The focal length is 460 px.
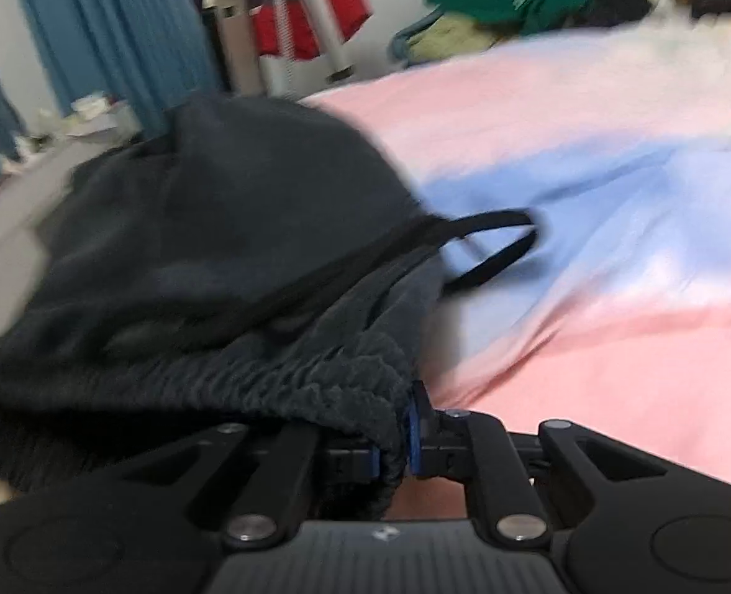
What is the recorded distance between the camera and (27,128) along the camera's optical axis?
1.542 meters

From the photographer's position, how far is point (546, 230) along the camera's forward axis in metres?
0.276

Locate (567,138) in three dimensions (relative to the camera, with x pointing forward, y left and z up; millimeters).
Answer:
(370, -180, 143)

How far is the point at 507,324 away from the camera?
22.3 centimetres

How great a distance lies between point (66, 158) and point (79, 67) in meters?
0.759

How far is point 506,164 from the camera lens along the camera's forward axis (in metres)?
0.366

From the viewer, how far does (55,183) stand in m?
1.315

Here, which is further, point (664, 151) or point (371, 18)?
point (371, 18)

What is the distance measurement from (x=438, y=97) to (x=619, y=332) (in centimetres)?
44.8

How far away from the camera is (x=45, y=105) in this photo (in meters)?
1.694

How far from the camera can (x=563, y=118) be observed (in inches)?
15.92

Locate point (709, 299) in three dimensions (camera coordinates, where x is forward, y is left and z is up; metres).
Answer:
(0.191, -0.177, -0.002)

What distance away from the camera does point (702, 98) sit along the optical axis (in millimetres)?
361

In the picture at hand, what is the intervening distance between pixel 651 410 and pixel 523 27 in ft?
5.031

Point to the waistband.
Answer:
[256, 384]

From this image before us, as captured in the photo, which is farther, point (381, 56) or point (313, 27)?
point (381, 56)

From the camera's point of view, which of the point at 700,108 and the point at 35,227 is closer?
the point at 700,108

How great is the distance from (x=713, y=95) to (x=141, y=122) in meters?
2.172
